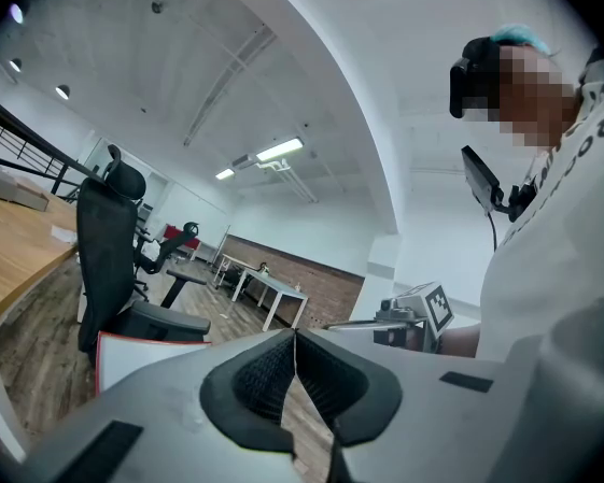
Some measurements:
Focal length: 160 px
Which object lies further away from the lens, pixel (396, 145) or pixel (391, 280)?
Pixel (391, 280)

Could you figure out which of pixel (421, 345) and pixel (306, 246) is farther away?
Pixel (306, 246)

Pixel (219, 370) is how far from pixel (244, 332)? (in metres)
2.40m

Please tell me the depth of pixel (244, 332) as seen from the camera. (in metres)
1.99m

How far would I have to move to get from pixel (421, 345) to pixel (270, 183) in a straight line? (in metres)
4.70m

